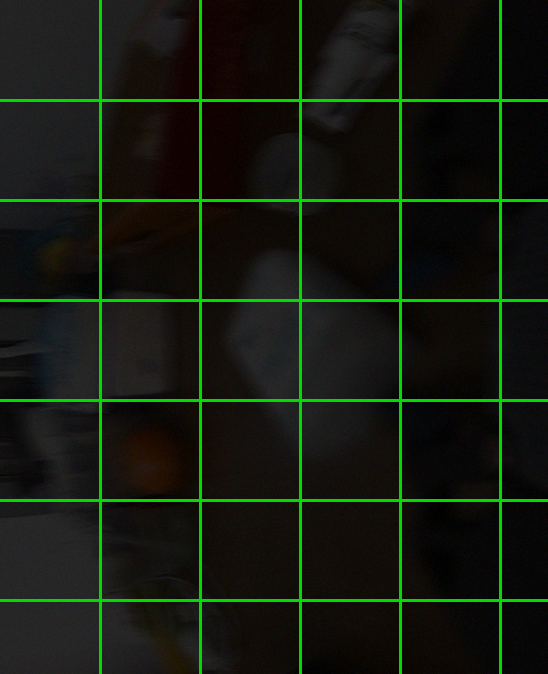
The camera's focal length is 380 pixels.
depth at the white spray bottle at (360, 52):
5.9 in.
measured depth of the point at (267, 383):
6.1 in.
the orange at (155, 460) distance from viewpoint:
12.1 in.
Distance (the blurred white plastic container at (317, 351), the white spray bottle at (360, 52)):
6.0 in.
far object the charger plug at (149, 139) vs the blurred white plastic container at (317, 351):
The charger plug.
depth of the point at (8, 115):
41.8 in.
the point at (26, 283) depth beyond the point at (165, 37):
78.7 in.
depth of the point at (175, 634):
13.8 in.
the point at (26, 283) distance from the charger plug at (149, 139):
107.1 in.
